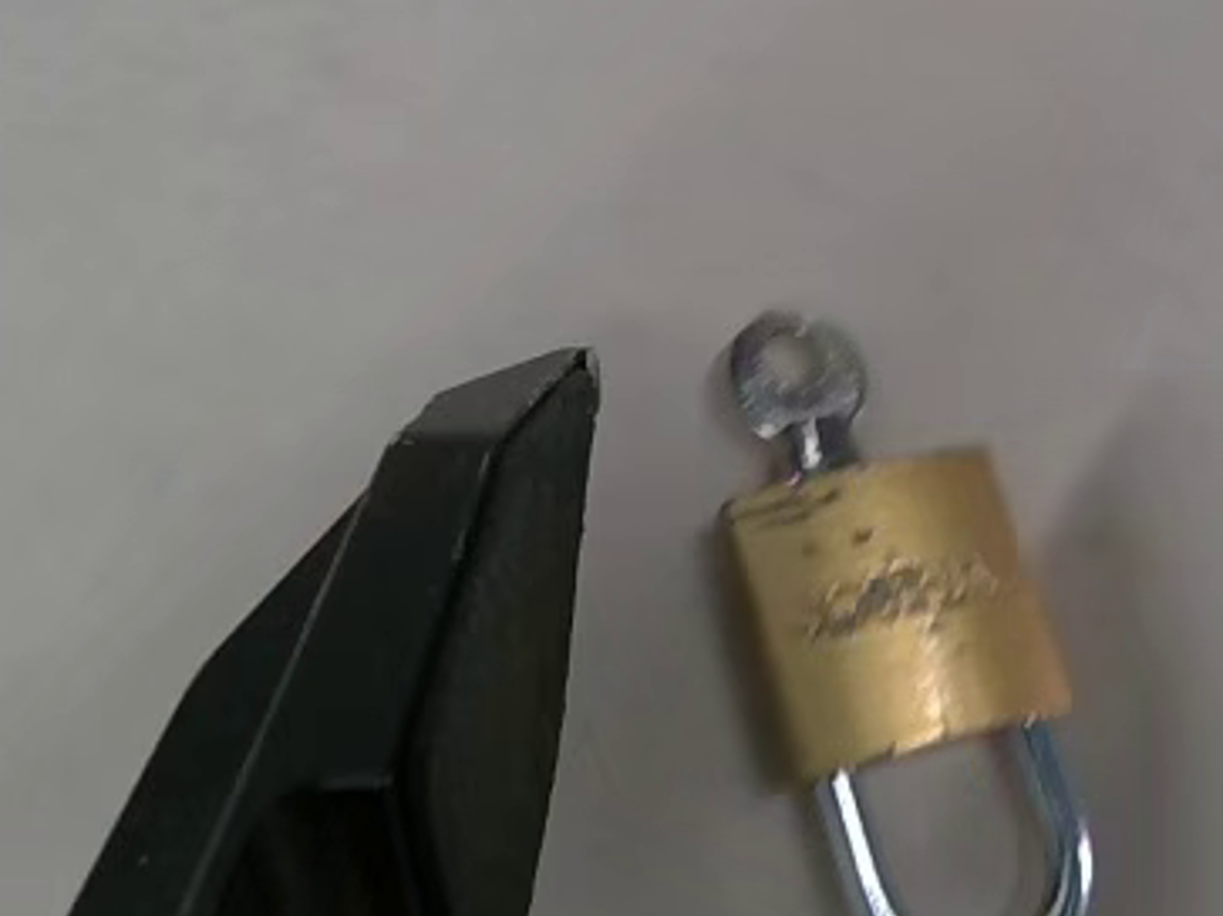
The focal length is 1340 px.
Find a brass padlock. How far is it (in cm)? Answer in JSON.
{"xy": [894, 604], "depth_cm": 10.2}
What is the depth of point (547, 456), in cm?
8.6
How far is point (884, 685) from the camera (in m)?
0.10
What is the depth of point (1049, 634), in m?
0.11
